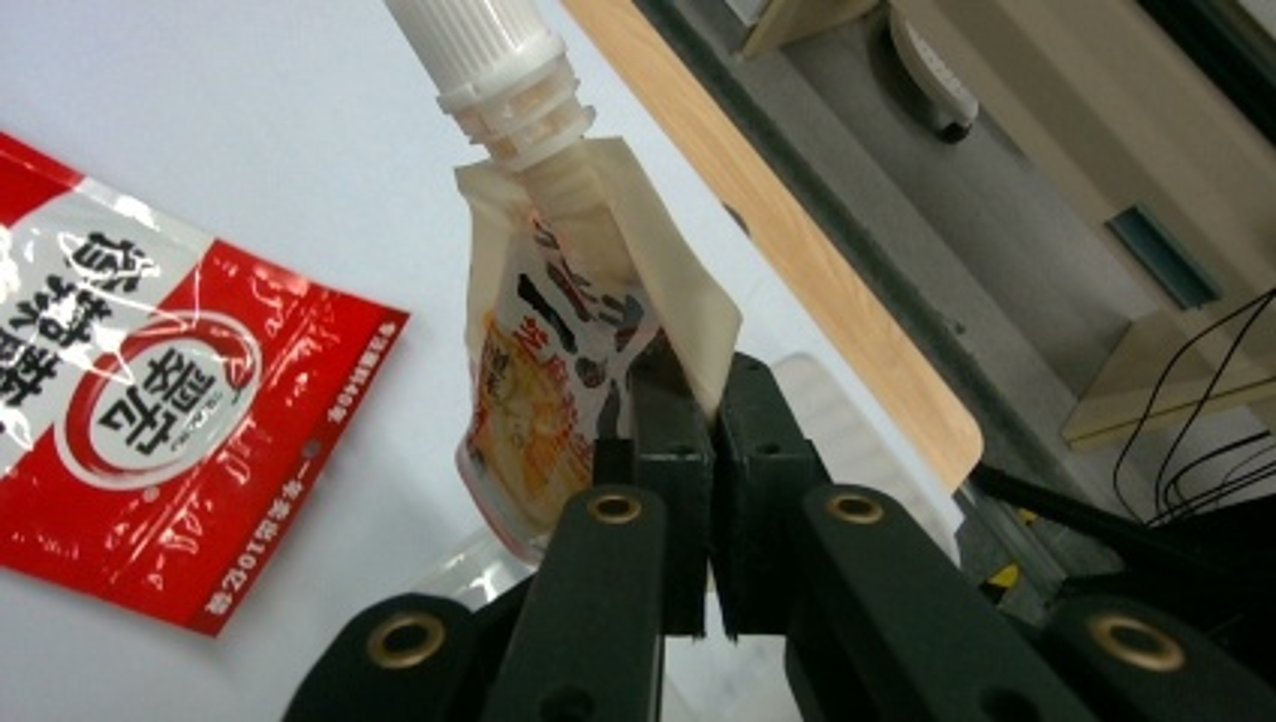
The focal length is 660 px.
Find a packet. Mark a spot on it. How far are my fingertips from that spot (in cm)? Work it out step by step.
Where the fingertips would meet: at (688, 398), depth ≈ 11.2 cm
Packet: at (194, 362), depth ≈ 28.7 cm
Ahead = object depth − fingertip depth = 28.7 − 11.2 = 17.5 cm
Right of the fingertips ≈ -20.4 cm
Down from the fingertips ≈ -0.6 cm
Distance = √(ahead² + right² + down²) = √(17.5² + (-20.4)² + (-0.6)²) = 26.9 cm
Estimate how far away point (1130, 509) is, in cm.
139.6
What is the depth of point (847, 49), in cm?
175.2
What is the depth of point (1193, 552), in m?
1.021
